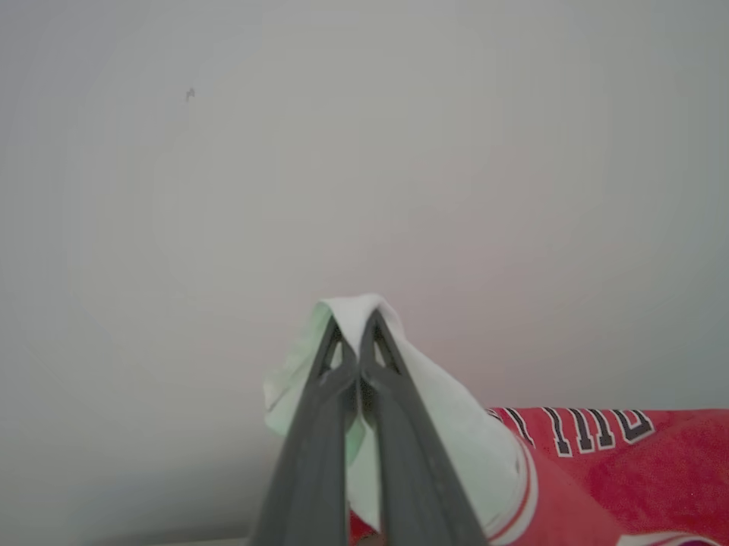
Could you tell me how far apart the spot at pixel (190, 45) and the plain pale wall located at (359, 152) really are (inches)? No need to be exact.
Answer:
5
Estimate the distance from the camera to the plain pale wall located at (359, 152). Measure in inches. No need to be exact.
Answer:
10
What is the direct line distance between the spot at pixel (380, 122) and the spot at pixel (195, 230) (inches)? No need to be exact.
Answer:
6
Which one is less deep in the scene, the spot at pixel (601, 123) or the spot at pixel (190, 45)?
Answer:
spot at pixel (190, 45)
In this picture, how far from the camera is the spot at pixel (555, 195) (inches)? No need to be exact.
Answer:
11
